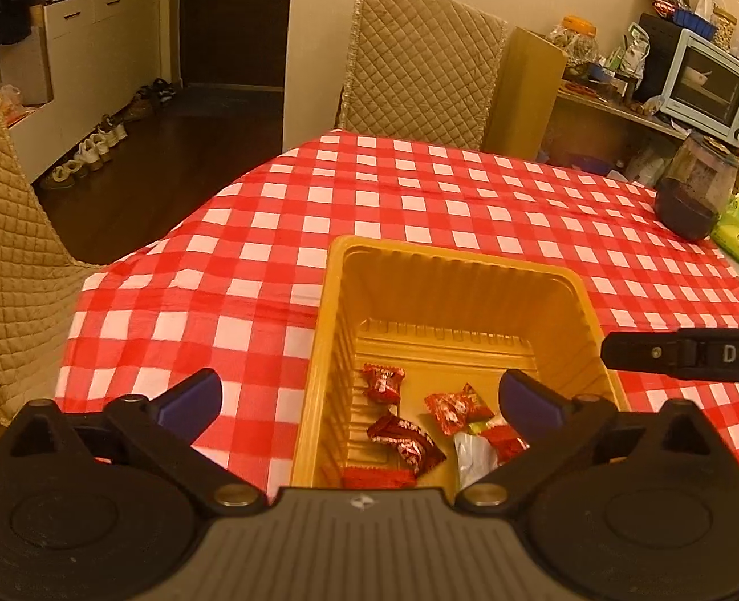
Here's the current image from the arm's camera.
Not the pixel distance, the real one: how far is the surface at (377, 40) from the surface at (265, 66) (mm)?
2047 mm

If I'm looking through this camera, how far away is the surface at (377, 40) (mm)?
995 mm

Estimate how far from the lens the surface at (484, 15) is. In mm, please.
954 mm

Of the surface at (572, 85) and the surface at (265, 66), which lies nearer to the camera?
the surface at (572, 85)

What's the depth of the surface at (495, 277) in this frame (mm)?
338 mm

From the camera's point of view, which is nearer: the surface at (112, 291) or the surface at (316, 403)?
the surface at (316, 403)

